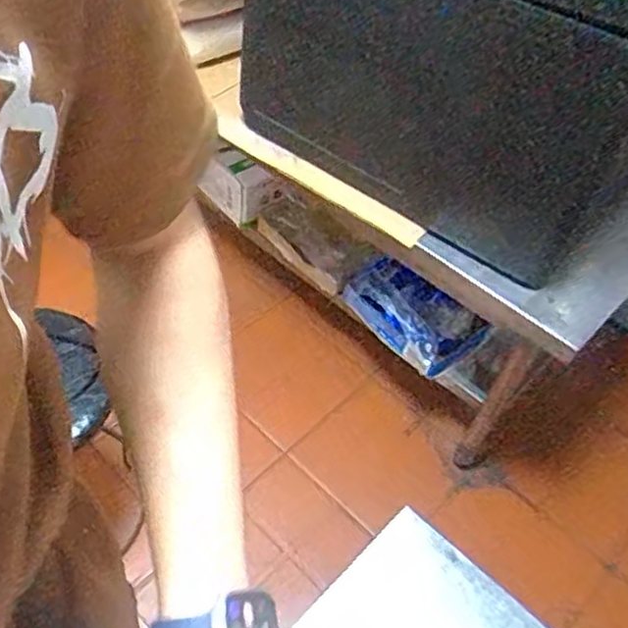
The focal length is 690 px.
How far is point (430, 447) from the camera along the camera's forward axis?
1692mm

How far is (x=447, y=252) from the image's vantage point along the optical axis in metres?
1.263

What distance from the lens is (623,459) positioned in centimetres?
169.5

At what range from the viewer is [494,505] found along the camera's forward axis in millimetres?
1642

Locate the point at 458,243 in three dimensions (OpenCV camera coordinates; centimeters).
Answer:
(24.5, -12.7, 127.1)

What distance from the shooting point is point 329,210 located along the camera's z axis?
5.152 ft

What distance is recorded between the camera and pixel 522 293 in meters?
1.240

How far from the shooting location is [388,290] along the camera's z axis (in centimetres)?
152.8

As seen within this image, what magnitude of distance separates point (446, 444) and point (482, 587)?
3.506ft

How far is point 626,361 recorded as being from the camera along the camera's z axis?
69.43 inches

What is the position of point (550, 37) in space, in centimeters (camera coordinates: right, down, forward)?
(30.3, -36.5, 95.0)

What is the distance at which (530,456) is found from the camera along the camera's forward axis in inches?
65.02

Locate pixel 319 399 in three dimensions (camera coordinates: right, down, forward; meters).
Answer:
(0.003, 0.219, 1.843)
